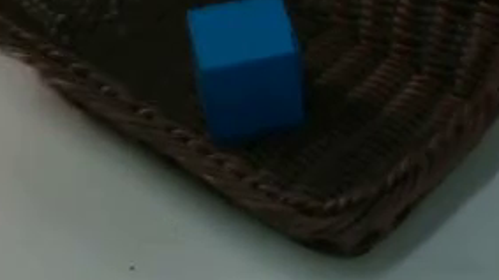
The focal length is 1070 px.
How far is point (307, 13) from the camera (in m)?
0.63
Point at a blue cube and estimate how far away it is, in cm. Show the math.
Pixel: (247, 66)
Endpoints: (234, 1), (261, 135)
Span in pixels = √((261 - 234)² + (135 - 1)²) = 137 px
Physical span ≈ 7.0 cm
Distance = focal length × physical span / span in pixels = 1070 × 7.0 / 137 = 54.7 cm
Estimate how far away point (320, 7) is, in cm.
62.6
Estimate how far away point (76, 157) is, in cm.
58.0
